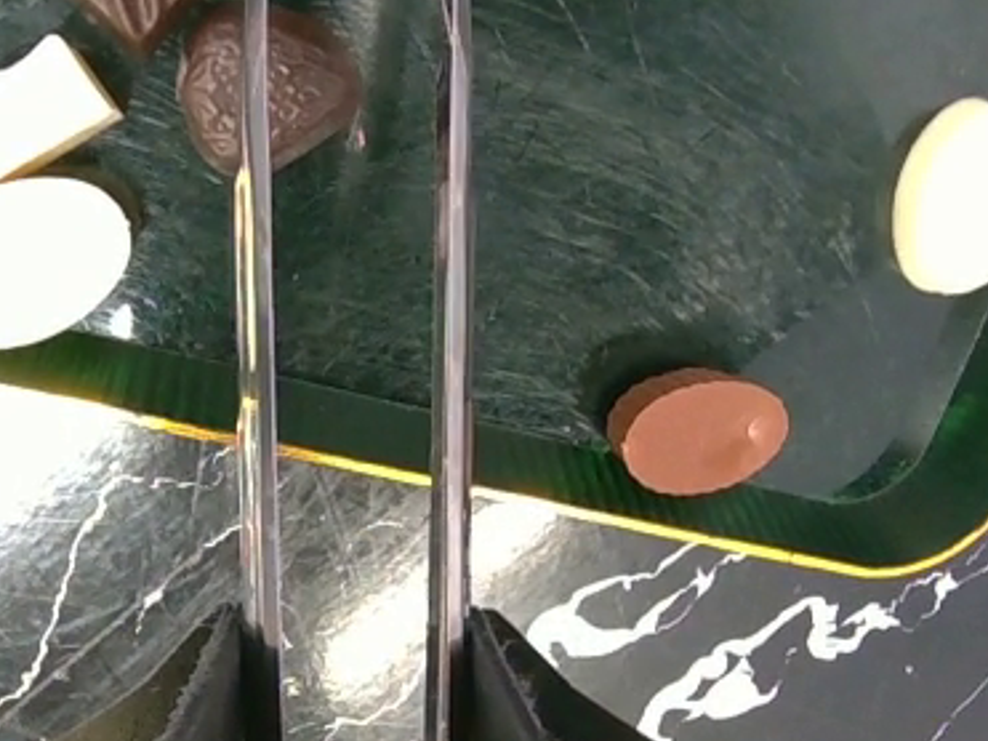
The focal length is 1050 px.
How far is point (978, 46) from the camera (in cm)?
21.2
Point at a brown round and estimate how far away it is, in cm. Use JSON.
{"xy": [691, 430], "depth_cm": 21.4}
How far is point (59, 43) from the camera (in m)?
0.174
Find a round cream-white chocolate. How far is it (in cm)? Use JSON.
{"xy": [970, 177], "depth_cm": 21.3}
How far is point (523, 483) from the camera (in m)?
0.216
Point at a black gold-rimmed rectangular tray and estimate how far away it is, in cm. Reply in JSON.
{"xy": [720, 30], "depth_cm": 20.4}
